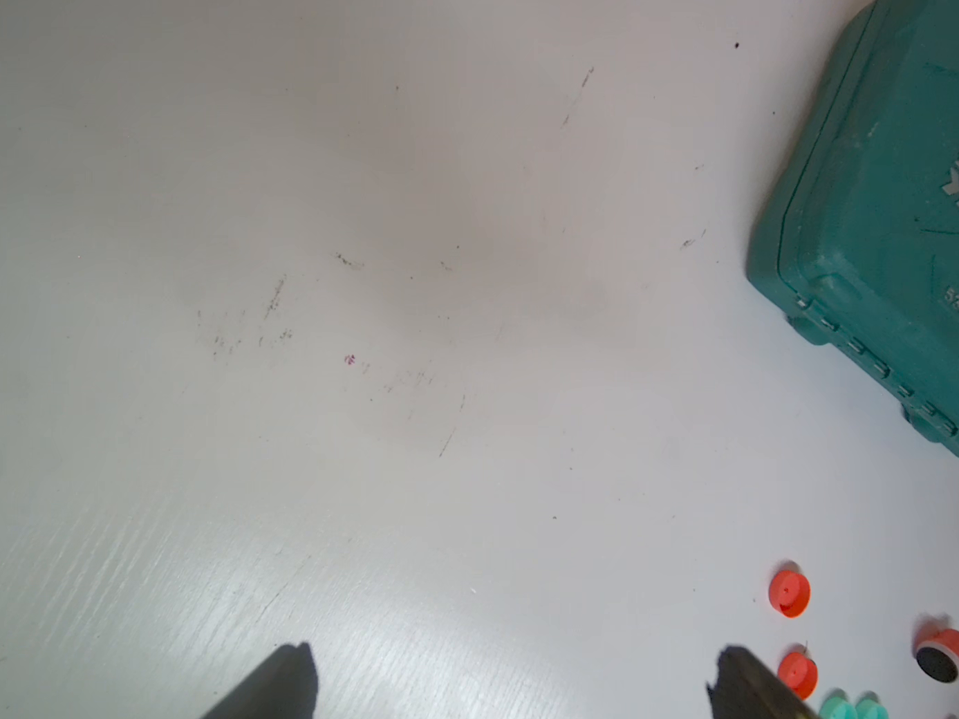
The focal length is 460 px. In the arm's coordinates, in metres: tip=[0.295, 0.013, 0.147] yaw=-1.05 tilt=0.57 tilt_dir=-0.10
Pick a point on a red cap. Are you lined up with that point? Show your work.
Red cap: at (789, 589)
Spot straight below the gripper: (415, 515)
Gap right in the image ≈ 0.236 m
Gap up in the image ≈ -0.061 m
Image right, in the arm's axes = (cos(yaw), sin(yaw)) = (cos(-1.05), sin(-1.05)) = (0.498, -0.867)
Image up, in the arm's axes = (-sin(yaw), cos(yaw)) = (0.867, 0.498)
Move = gap right × image right + gap up × image up = 0.236 × (0.498, -0.867) + (-0.061) × (0.867, 0.498) = (0.065, -0.235) m
Target = tip + move = (0.295, 0.013) + (0.065, -0.235) = (0.360, -0.222) m
Length of the move = √(0.065² + (-0.235)²) = 0.244 m
Lined up (within 0.02 m)? 0.244 ≥ 0.02, so no
